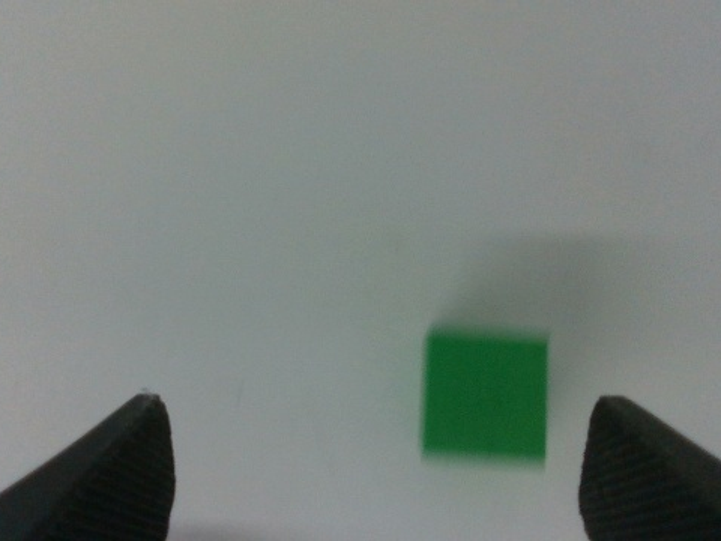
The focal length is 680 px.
* **the green cube lateral displacement from the jaws:** right: 5.3 centimeters
* **TCP advance needed to reach the green cube:** 14.1 centimeters
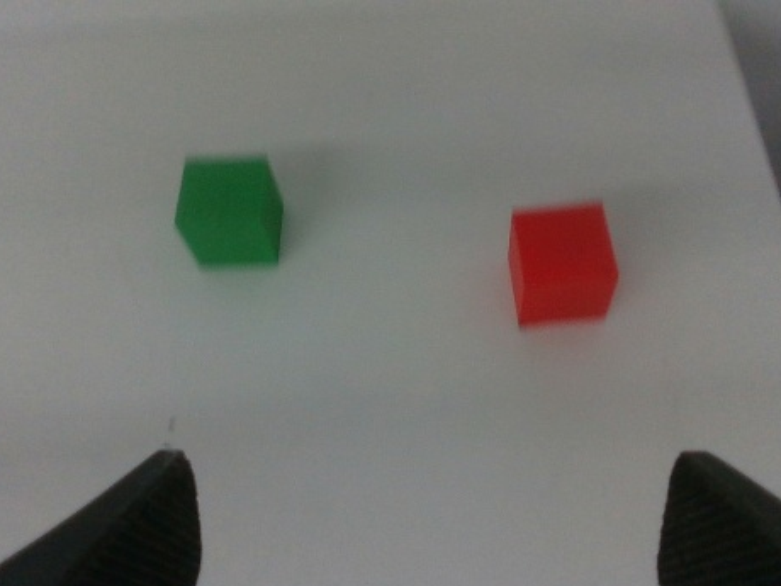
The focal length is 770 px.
* **the small matte red cube near (x=564, y=264) lateral displacement from the jaws:** right: 8.6 centimeters
* **TCP advance needed to reach the small matte red cube near (x=564, y=264):** 28.9 centimeters
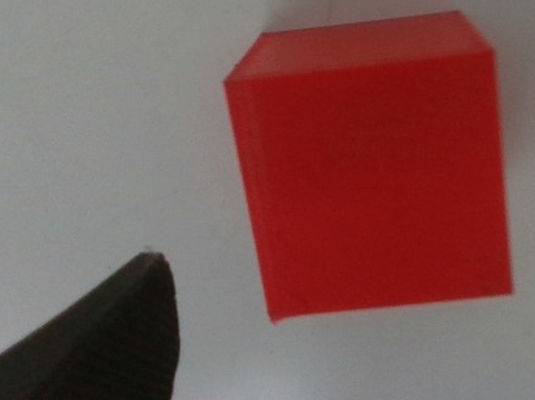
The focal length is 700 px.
* **the red cube lateral displacement from the jaws:** left: 0.2 centimeters
* **TCP advance needed to reach the red cube:** 2.5 centimeters
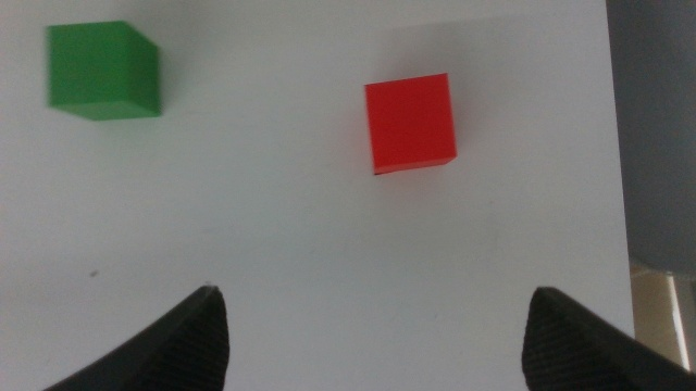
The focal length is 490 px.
* **the small matte red cube near (x=410, y=122) lateral displacement from the jaws:** right: 2.9 centimeters
* **TCP advance needed to reach the matte green cube near (x=103, y=70):** 20.2 centimeters
